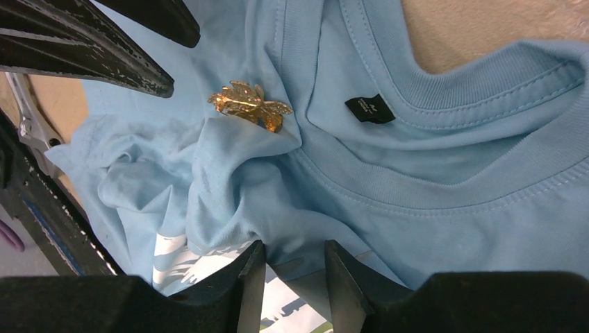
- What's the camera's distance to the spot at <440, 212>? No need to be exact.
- 14 centimeters
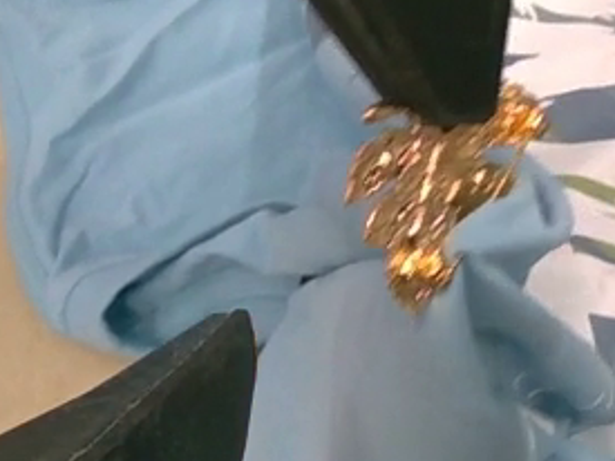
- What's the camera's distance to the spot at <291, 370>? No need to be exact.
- 26 centimeters
